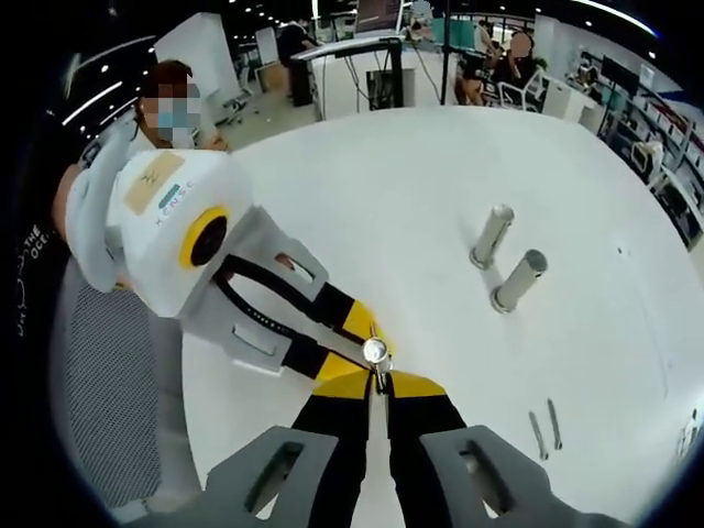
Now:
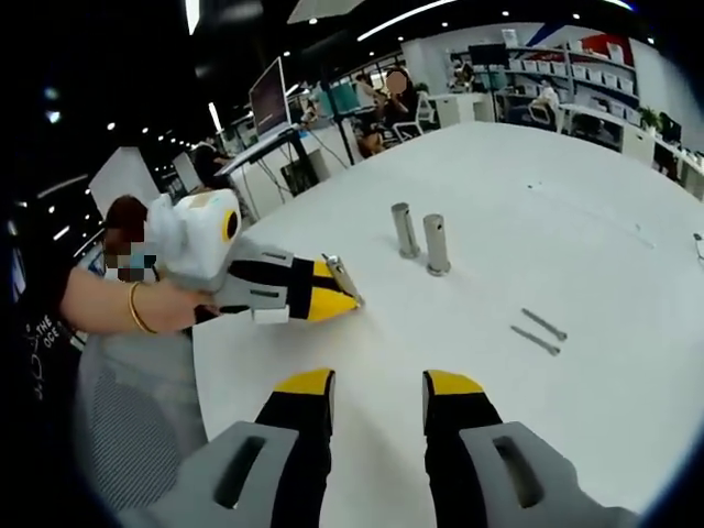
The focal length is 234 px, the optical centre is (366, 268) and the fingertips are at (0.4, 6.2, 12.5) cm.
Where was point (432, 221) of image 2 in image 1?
[536, 266]
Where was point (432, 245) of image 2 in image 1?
[515, 279]
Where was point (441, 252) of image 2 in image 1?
[518, 290]
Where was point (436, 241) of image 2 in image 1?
[522, 280]
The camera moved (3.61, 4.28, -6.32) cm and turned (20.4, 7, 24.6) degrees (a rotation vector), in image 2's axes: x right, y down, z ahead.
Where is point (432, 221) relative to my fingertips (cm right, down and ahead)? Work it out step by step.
In image 1: (536, 266)
Lens distortion: too large to triangulate
Depth by eye ≈ 20.5 cm
Right of the camera ≈ 6.0 cm
Down from the camera ≈ -4.3 cm
From the fingertips = (right, down, depth) − fingertips = (6.0, -4.3, 20.5) − (0.4, 6.2, 12.5) = (5.6, -10.5, 8.0) cm
If I closed now, would that point be between the fingertips? no
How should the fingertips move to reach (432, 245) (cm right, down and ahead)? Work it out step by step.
In image 1: (515, 279)
Lens distortion: too large to triangulate
Depth by eye ≈ 22.1 cm
Right of the camera ≈ 6.4 cm
Down from the camera ≈ -2.3 cm
From the fingertips = (right, down, depth) − fingertips = (6.4, -2.3, 22.1) − (0.4, 6.2, 12.5) = (6.0, -8.5, 9.6) cm
If I closed now, would that point be between the fingertips? no
